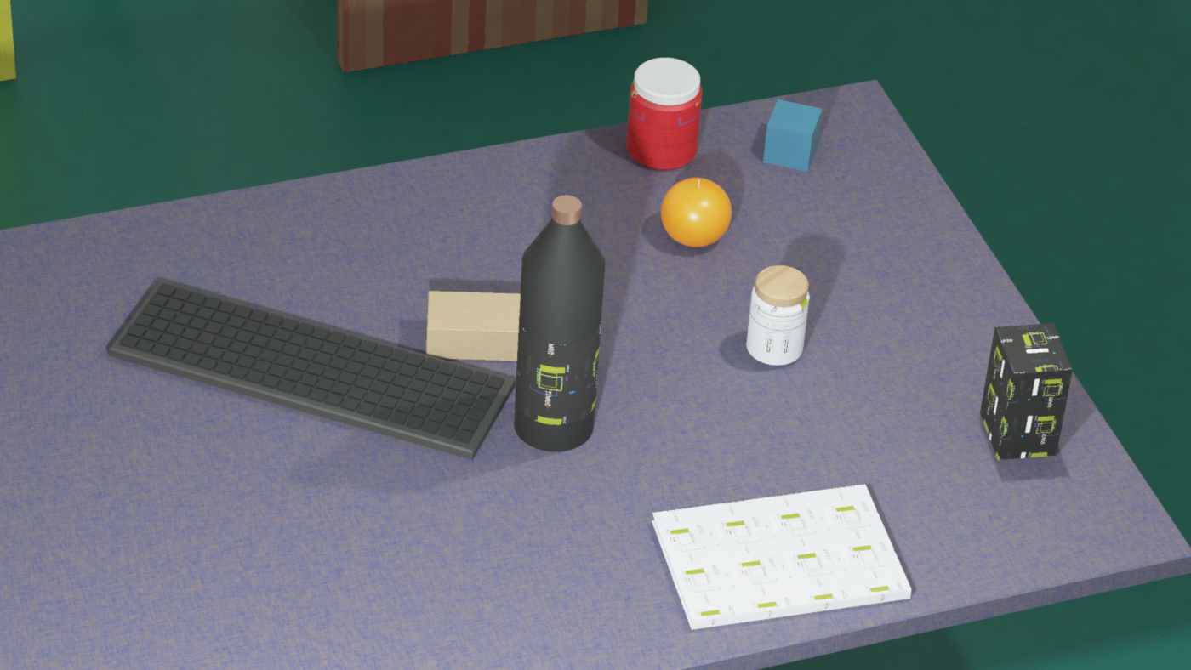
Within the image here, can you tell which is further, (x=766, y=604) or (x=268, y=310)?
(x=268, y=310)

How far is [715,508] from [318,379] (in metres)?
0.470

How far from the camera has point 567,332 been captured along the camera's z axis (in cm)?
354.8

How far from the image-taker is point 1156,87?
17.921ft

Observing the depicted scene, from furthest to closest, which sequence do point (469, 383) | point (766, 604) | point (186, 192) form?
1. point (186, 192)
2. point (469, 383)
3. point (766, 604)

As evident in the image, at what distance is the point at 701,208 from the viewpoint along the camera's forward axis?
3.887m

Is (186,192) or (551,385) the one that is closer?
(551,385)

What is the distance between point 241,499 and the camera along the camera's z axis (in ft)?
11.742

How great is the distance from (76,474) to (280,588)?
0.918 ft

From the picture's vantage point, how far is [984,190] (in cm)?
523.3

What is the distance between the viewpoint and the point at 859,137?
162.00 inches

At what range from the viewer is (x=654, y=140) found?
401.1cm

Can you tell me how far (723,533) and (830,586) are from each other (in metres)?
0.132

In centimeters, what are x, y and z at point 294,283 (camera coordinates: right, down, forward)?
(-34.5, -5.9, 385.1)

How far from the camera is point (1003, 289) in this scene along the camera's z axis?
12.825 ft

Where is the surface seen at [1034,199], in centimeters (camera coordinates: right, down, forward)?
(68.3, -21.1, 522.3)

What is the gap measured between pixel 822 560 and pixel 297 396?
1.998 feet
